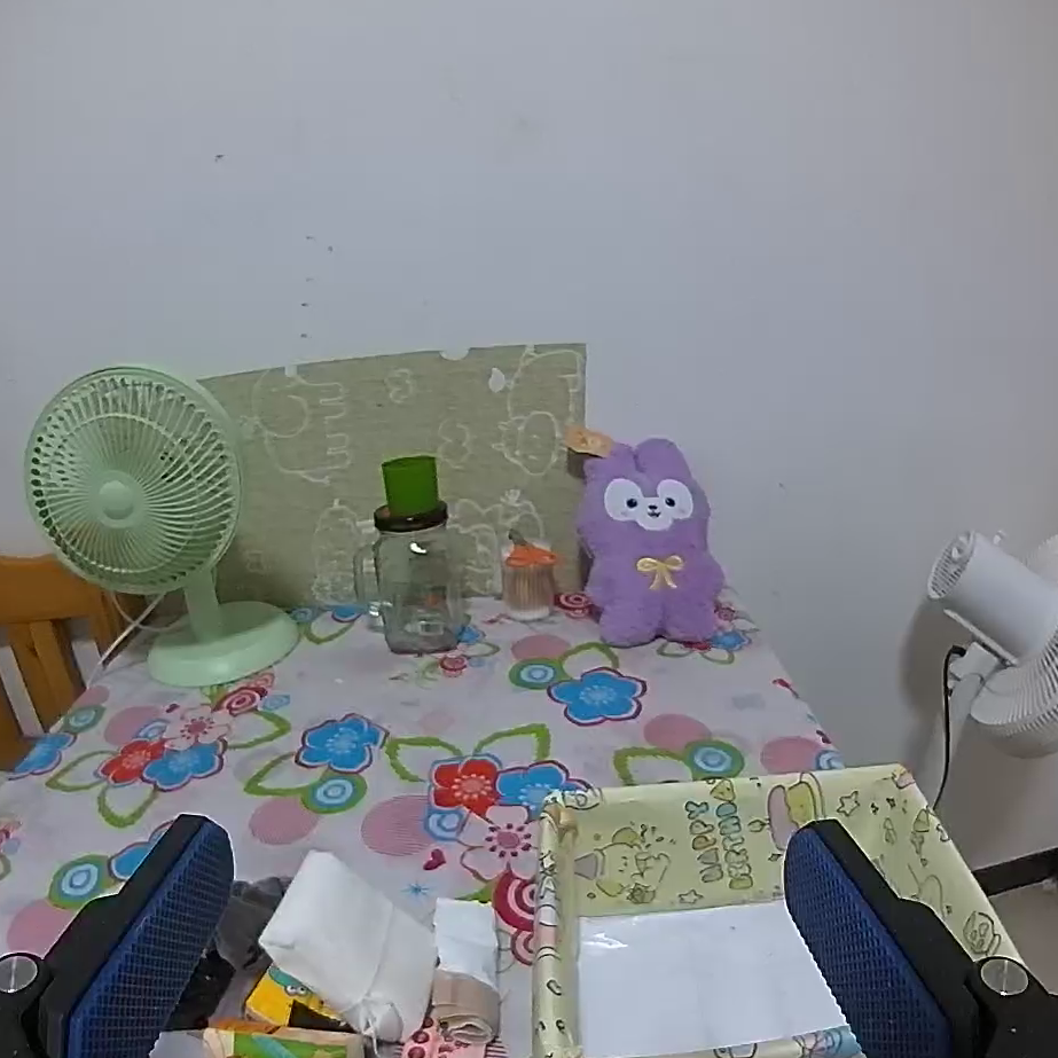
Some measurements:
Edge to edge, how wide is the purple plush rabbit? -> 0.119 m
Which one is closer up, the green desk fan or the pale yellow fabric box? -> the pale yellow fabric box
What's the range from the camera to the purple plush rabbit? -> 0.674 m
